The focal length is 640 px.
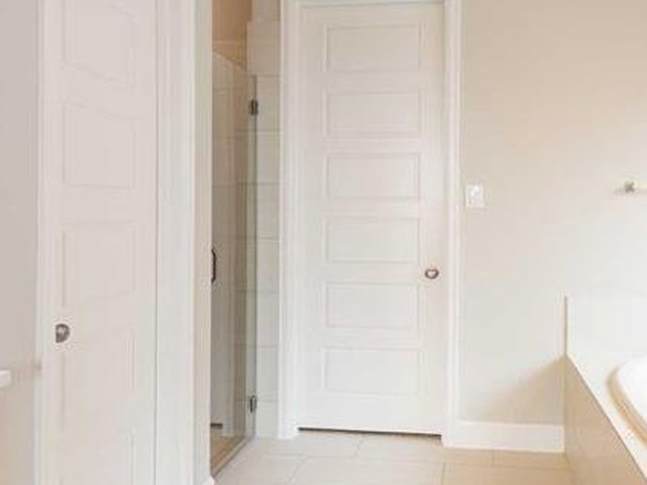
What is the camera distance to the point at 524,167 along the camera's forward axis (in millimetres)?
2915

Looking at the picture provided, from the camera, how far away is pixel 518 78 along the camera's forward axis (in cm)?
291

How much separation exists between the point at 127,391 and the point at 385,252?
1.49 meters

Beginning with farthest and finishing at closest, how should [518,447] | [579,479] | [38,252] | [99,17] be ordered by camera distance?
1. [518,447]
2. [579,479]
3. [99,17]
4. [38,252]

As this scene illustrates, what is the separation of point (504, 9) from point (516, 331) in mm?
1523

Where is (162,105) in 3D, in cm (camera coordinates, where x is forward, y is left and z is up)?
(215, 51, 45)

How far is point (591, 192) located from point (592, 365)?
793 millimetres

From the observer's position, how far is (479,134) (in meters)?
2.96

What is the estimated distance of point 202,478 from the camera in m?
2.40

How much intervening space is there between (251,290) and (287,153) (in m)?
0.70

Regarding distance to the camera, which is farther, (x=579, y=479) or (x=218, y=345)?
(x=218, y=345)

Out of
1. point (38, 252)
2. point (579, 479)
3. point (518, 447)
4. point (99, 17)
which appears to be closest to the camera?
point (38, 252)

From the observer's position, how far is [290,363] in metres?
3.21

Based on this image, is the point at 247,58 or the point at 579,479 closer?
the point at 579,479

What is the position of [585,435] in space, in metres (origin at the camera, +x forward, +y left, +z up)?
(2.37, -1.01, -0.74)

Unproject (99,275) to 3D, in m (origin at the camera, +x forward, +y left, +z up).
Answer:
(1.87, 0.61, -0.09)

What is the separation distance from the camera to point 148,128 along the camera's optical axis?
6.87 feet

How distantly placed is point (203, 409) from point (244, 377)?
859mm

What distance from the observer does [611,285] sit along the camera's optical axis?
9.36 feet

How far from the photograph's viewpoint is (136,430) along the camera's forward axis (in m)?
2.10

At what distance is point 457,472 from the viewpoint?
2.74 metres

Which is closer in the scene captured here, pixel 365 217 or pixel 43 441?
pixel 43 441

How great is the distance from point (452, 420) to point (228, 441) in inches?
42.4
